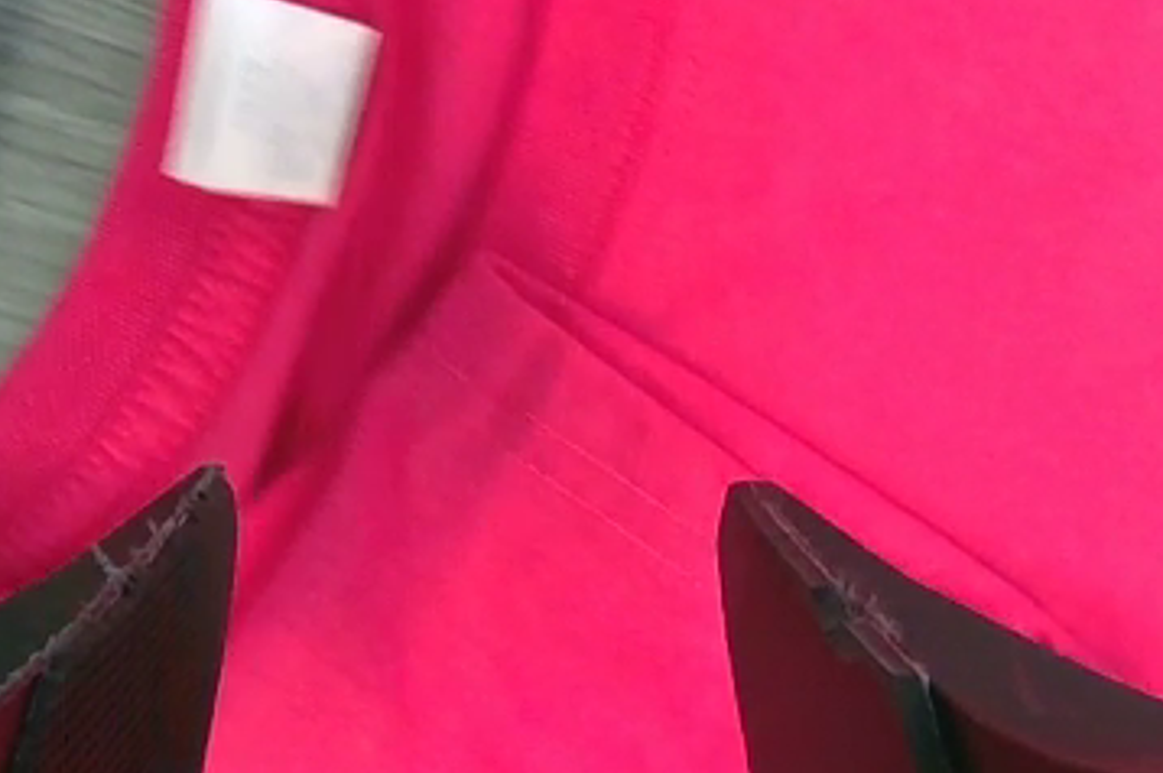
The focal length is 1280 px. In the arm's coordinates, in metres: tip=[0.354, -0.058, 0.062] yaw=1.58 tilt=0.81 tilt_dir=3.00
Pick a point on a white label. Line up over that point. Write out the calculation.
White label: at (271, 69)
Where the gripper would land: (447, 455)
Offset right in the picture ~ -0.025 m
Offset up in the picture ~ 0.053 m
Picture right, in the arm's axes = (cos(yaw), sin(yaw)) = (cos(1.58), sin(1.58)) = (-0.009, 1.000)
Picture up, in the arm's axes = (-sin(yaw), cos(yaw)) = (-1.000, -0.009)
Move = offset right * picture right + offset up * picture up = -0.025 * (-0.009, 1.000) + 0.053 * (-1.000, -0.009) = (-0.053, -0.025) m
Goal = tip + move = (0.354, -0.058) + (-0.053, -0.025) = (0.301, -0.083) m
Length of the move = sqrt((-0.053)**2 + (-0.025)**2) = 0.059 m
Lined up already (within 0.02 m)? 0.059 >= 0.02, so no
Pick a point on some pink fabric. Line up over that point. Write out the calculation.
Pink fabric: at (963, 21)
Where the gripper would land: (447, 455)
Offset right in the picture ~ 0.083 m
Offset up in the picture ~ 0.066 m
Picture right, in the arm's axes = (cos(yaw), sin(yaw)) = (cos(1.58), sin(1.58)) = (-0.009, 1.000)
Picture up, in the arm's axes = (-sin(yaw), cos(yaw)) = (-1.000, -0.009)
Move = offset right * picture right + offset up * picture up = 0.083 * (-0.009, 1.000) + 0.066 * (-1.000, -0.009) = (-0.067, 0.082) m
Goal = tip + move = (0.354, -0.058) + (-0.067, 0.082) = (0.287, 0.024) m
Length of the move = sqrt((-0.067)**2 + 0.082**2) = 0.106 m
Lined up already (within 0.02 m)? 0.106 >= 0.02, so no
